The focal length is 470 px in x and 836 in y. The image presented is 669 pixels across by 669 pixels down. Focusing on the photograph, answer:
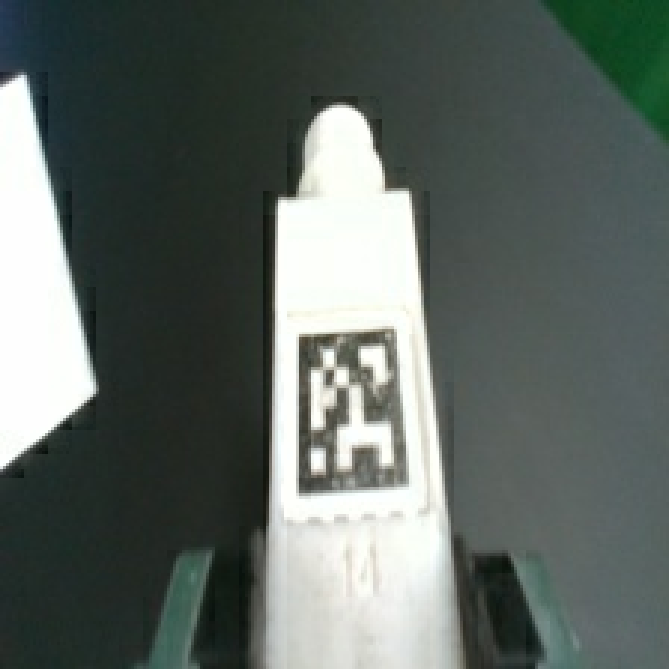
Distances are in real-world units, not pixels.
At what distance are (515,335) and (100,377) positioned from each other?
0.546ft

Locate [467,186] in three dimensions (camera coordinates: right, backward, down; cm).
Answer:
(6.0, -22.2, -3.8)

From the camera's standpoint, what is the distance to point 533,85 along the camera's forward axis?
0.815 feet

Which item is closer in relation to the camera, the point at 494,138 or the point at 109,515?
the point at 109,515

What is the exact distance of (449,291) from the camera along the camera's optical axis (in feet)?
0.658

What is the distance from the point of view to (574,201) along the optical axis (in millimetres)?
219

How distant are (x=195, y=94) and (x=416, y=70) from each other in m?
0.117

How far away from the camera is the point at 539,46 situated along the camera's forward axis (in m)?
0.260

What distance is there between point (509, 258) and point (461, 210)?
25 millimetres

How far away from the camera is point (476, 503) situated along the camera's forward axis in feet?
0.548

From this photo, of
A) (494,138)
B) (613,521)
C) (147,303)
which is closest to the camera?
(613,521)

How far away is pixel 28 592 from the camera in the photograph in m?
0.157

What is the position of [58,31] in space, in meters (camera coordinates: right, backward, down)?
(-0.160, -0.269, -0.096)

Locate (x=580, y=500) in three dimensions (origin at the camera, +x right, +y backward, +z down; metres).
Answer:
(0.086, -0.168, 0.034)

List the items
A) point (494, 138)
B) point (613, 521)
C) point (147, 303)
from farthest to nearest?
point (494, 138) > point (147, 303) > point (613, 521)

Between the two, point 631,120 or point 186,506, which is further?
point 631,120

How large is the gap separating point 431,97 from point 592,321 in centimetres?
10.1

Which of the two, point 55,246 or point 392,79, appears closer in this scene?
point 55,246

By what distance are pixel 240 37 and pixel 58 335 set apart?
13.2 cm

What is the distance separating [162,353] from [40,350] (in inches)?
1.93

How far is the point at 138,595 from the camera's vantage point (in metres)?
0.157

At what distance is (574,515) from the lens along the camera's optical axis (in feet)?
0.544

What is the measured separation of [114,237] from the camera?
0.700 feet
